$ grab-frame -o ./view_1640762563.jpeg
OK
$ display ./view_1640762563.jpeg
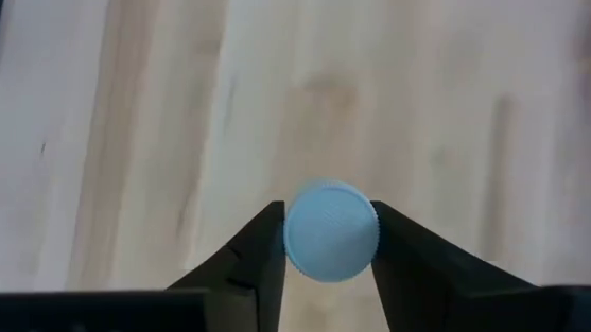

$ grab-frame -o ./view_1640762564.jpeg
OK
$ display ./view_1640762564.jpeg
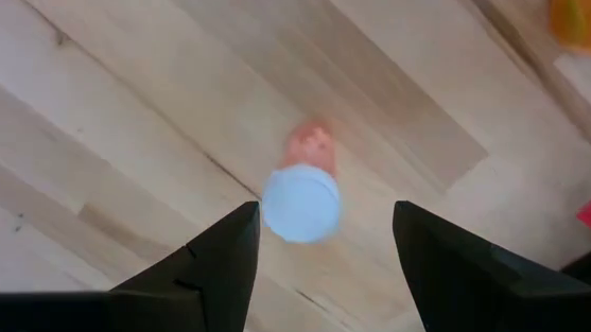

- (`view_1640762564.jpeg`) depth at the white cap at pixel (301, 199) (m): 0.12
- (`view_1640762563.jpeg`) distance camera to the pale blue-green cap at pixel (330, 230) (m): 0.09
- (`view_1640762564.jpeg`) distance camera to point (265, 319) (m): 0.23
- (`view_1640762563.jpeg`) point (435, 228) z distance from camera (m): 0.21
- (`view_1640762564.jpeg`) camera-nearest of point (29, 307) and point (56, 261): point (29, 307)
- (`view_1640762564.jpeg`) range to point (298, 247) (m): 0.20
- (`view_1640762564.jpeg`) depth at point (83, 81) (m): 0.18
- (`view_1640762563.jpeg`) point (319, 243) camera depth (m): 0.09
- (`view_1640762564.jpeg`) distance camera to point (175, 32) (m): 0.16
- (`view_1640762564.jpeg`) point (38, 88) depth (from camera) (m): 0.18
